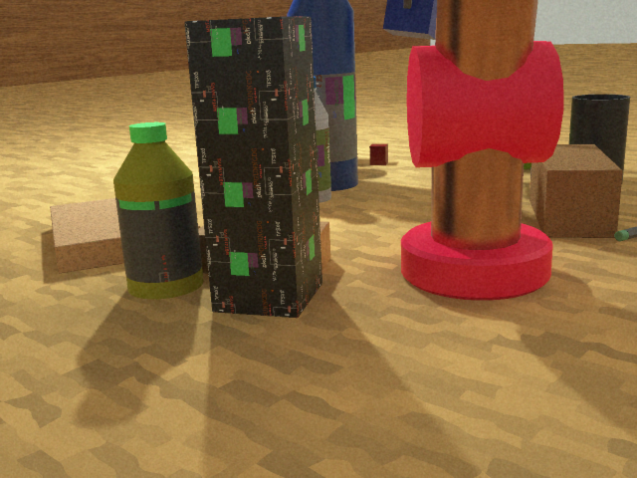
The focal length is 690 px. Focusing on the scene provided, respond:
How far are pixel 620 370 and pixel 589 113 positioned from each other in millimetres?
523

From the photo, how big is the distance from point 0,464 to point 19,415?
0.05 m

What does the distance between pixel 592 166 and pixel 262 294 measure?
37.2 centimetres

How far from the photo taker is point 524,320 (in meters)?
0.52

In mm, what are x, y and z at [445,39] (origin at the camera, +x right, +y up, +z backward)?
(97, 152, -525)

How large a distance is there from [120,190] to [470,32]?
0.993ft

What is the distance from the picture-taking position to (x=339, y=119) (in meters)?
0.91

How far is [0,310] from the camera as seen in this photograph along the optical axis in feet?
1.90

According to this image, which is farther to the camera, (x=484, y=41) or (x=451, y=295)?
(x=451, y=295)

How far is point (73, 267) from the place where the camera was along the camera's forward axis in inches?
26.16

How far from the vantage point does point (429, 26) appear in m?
0.89

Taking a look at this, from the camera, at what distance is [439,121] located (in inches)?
20.66

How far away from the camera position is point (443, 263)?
1.817 ft

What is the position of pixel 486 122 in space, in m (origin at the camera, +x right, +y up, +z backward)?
(0.128, 0.088, -0.526)

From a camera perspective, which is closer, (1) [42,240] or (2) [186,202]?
(2) [186,202]

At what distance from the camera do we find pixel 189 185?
1.912 ft

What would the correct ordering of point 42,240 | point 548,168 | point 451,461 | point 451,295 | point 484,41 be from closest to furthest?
point 451,461 → point 484,41 → point 451,295 → point 548,168 → point 42,240

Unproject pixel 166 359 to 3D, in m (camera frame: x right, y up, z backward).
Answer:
(-0.105, -0.084, -0.479)

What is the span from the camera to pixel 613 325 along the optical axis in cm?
50.1

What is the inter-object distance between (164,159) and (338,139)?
38.9 cm

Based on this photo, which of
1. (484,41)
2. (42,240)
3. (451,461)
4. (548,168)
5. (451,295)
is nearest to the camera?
(451,461)

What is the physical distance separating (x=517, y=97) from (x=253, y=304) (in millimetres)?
257
